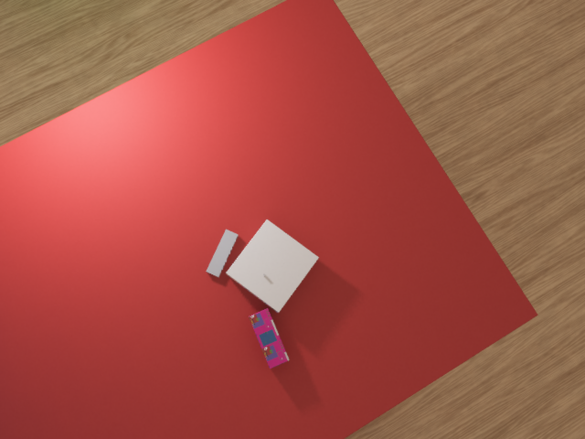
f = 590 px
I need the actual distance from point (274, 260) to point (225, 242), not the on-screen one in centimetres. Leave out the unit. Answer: 11.0
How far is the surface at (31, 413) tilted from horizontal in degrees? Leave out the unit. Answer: 0
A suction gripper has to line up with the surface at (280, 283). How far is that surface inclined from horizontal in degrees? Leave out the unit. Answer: 0
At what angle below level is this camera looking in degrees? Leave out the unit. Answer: 79
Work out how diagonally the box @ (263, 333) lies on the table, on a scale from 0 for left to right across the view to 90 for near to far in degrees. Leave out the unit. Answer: 67
